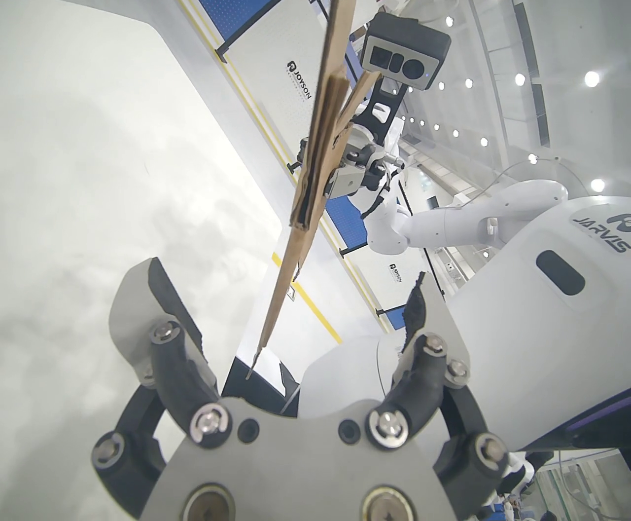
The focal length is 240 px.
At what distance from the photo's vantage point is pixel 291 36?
2266 millimetres

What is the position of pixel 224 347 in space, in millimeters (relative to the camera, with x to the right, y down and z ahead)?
(-124, 134, 378)

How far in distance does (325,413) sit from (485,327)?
280 millimetres

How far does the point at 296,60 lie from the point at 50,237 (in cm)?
301.8

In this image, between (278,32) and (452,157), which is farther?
(452,157)

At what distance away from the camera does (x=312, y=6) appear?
211.9 centimetres

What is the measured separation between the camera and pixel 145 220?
13.05 inches

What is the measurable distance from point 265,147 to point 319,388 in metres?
2.72

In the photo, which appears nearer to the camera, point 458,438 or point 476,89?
point 458,438

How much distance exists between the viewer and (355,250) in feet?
11.80

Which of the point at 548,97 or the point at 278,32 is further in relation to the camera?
the point at 548,97

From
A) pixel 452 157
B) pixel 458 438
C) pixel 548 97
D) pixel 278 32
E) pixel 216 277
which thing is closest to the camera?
pixel 458 438

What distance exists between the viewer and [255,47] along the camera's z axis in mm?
2373

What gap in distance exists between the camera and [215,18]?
89.04 inches

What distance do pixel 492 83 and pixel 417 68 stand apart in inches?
267.29

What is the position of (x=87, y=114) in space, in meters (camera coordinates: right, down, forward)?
(-0.297, -0.208, 0.301)

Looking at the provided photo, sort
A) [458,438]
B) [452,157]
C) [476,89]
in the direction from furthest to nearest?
[452,157], [476,89], [458,438]

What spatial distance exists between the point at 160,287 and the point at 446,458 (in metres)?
0.11

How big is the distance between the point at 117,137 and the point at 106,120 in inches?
1.06

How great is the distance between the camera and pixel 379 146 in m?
0.25

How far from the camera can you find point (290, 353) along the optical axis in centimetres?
158.3

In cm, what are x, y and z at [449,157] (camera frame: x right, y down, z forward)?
(414.9, -301.2, 643.5)

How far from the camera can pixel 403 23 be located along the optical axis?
177mm
